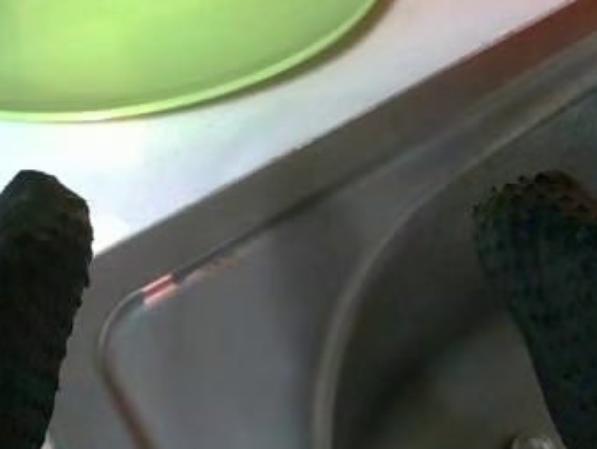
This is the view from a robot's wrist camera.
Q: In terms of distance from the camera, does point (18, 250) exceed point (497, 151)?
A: No.
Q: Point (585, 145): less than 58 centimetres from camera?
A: Yes.
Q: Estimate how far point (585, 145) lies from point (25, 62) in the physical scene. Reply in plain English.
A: It comes to 20.7 centimetres.
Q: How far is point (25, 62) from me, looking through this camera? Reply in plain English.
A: That's 24.3 centimetres.
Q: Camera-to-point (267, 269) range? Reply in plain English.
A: Around 20.6 centimetres.
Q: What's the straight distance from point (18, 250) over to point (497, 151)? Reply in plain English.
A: 19.0 centimetres or so.
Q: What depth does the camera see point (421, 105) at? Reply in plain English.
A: Point (421, 105) sits about 24.0 centimetres away.
